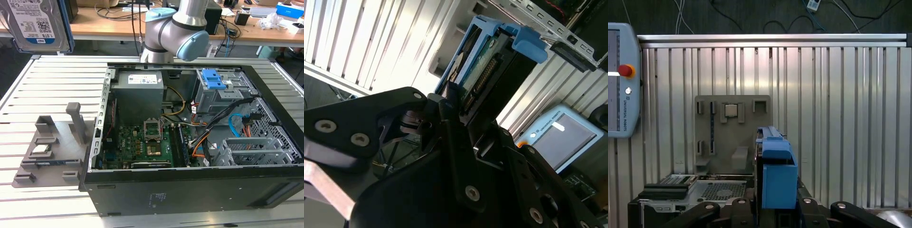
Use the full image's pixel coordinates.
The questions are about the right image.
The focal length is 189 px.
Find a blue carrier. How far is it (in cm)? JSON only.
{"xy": [775, 178], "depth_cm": 11.4}
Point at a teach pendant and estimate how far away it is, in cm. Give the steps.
Pixel: (620, 80)
Edge pixels: (624, 23), (624, 137)
Apparent span = 137 - 23 = 114 px
Real span: about 29.2 cm
Depth = focal length * real span / apparent span = 189 * 29.2 / 114 = 48.4 cm
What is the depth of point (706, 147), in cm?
51.8
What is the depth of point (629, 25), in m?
0.48
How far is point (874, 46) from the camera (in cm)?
52.4
